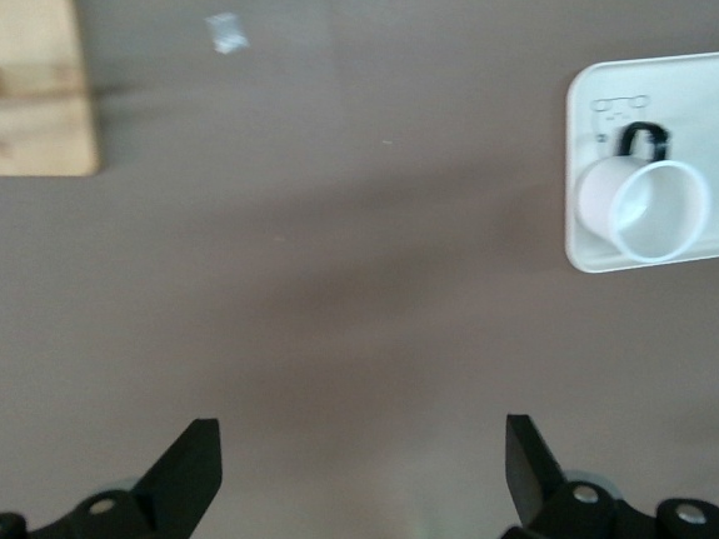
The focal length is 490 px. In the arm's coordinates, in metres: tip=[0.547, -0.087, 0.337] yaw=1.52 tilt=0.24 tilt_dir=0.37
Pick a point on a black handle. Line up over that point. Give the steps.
Black handle: at (658, 133)
Spot straight below the gripper: (352, 205)
Offset right in the image ≈ 0.303 m
Offset up in the image ≈ 0.067 m
Image right, in the arm's axes = (cos(yaw), sin(yaw)) = (cos(1.52), sin(1.52)) = (0.051, 0.999)
Image up, in the arm's axes = (-sin(yaw), cos(yaw)) = (-0.999, 0.051)
Move = offset right · image right + offset up · image up = 0.303 · (0.051, 0.999) + 0.067 · (-0.999, 0.051) = (-0.051, 0.306) m
Goal = tip + move = (0.547, -0.087) + (-0.051, 0.306) = (0.496, 0.219) m
Length of the move = √((-0.051)² + 0.306²) = 0.310 m
Lined up before the move (within 0.02 m)? 0.310 ≥ 0.02, so no
